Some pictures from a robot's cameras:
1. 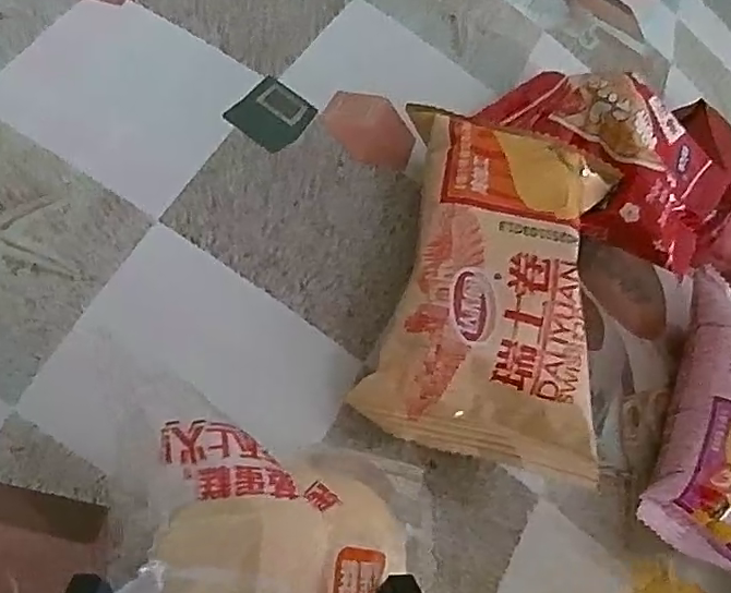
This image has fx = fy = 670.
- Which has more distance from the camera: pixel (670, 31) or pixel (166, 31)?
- Pixel (670, 31)
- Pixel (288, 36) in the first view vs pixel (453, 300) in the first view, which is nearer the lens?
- Pixel (453, 300) in the first view
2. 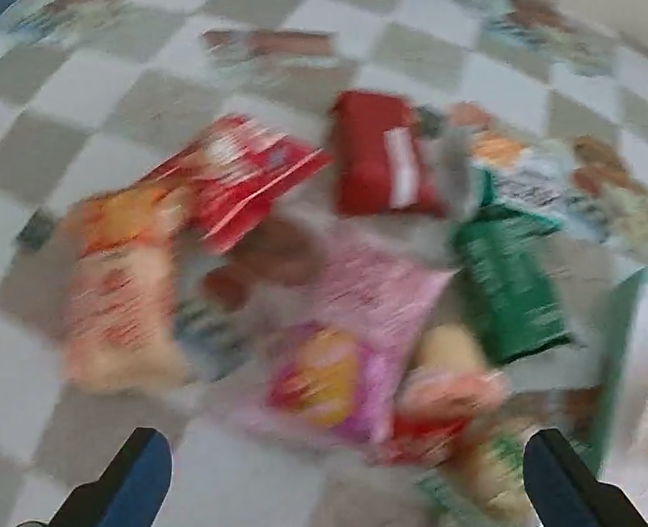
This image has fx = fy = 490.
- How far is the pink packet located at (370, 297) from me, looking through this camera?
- 21.0 centimeters
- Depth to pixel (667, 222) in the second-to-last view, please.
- 19.5 centimeters
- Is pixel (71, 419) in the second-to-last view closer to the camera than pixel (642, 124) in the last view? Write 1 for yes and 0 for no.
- 1
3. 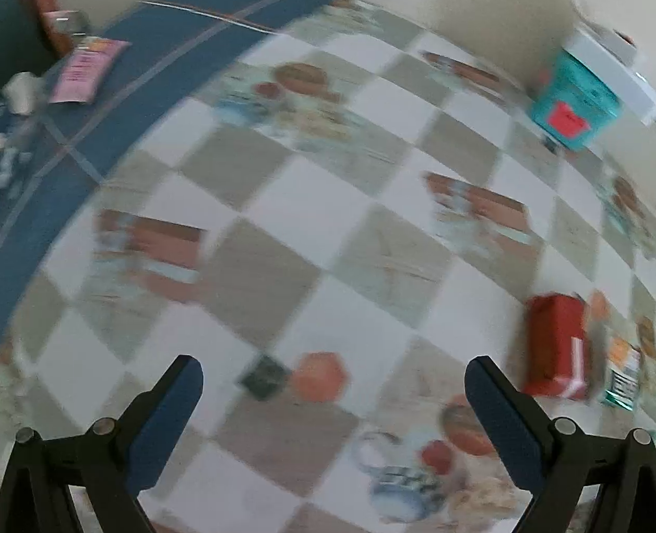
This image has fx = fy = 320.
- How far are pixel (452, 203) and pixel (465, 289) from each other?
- 6.5 centimeters
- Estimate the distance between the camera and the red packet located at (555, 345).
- 16.5 centimeters
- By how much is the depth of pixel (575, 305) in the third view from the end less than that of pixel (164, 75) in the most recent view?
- 7.2 centimeters
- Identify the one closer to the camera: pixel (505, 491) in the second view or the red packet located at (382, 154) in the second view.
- Pixel (505, 491) in the second view
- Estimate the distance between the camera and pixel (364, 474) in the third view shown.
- 15.9 centimeters
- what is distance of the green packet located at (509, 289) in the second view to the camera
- 23.1 centimeters
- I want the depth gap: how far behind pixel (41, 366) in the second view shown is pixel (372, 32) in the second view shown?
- 12.0 centimeters
